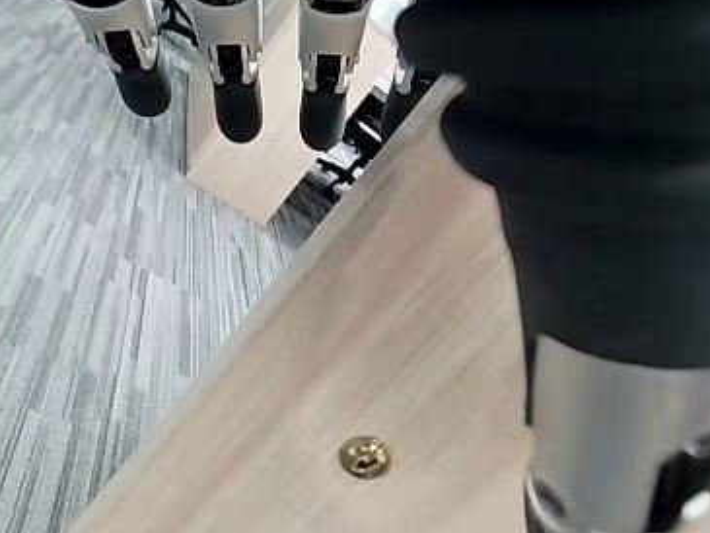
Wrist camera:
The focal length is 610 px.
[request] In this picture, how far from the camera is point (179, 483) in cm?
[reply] Roughly 11.1cm
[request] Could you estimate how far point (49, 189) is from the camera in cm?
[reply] Roughly 140.4cm
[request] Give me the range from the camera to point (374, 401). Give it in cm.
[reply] Roughly 10.5cm
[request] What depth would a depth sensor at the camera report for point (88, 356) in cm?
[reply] Roughly 106.7cm
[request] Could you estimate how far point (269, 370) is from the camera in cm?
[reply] Roughly 10.1cm
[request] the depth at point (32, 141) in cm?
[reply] Roughly 152.4cm
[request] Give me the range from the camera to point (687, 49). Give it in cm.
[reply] Roughly 5.1cm
